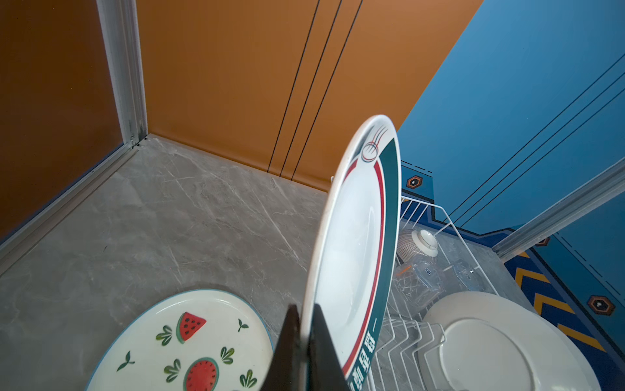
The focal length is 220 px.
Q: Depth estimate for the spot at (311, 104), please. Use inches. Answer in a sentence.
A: Relative to the camera, the spot at (311, 104) sits at a depth of 20.3in.
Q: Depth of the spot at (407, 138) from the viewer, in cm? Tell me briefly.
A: Measured from the camera, the spot at (407, 138) is 56.0cm away.
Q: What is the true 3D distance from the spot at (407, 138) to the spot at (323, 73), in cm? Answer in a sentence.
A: In the real scene, the spot at (407, 138) and the spot at (323, 73) are separated by 26.4cm, point to point.
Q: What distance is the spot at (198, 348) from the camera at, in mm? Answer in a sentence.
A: The spot at (198, 348) has a depth from the camera of 296mm.
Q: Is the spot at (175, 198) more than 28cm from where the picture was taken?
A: Yes.
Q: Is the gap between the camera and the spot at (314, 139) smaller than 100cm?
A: Yes.
